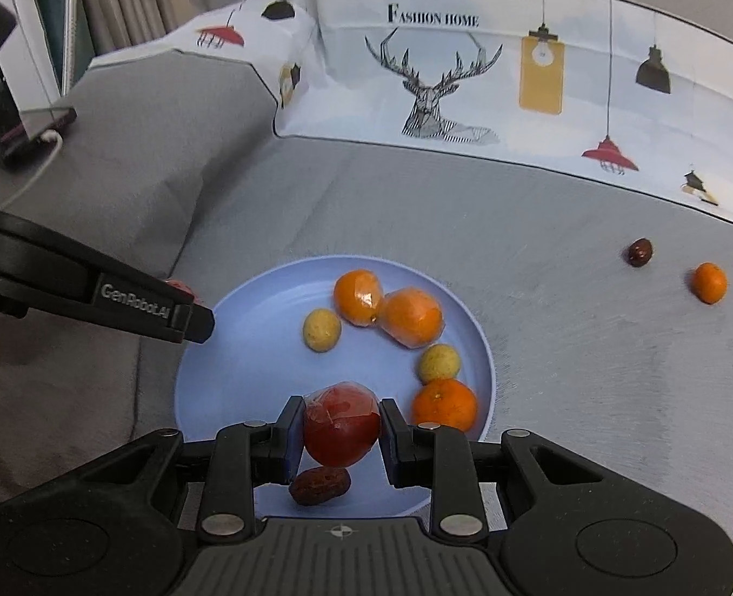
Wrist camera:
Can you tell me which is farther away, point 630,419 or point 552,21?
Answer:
point 552,21
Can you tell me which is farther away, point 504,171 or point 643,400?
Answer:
point 504,171
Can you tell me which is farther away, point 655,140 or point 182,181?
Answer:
point 655,140
